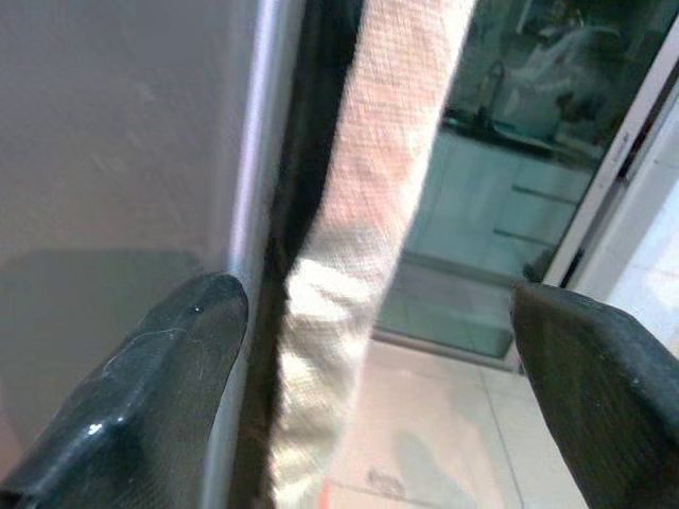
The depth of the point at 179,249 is 10.2 cm.
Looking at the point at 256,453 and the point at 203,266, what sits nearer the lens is the point at 203,266.
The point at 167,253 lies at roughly 10.3 cm from the camera.
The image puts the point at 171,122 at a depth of 9.3 cm.
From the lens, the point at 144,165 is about 9.5 cm away.
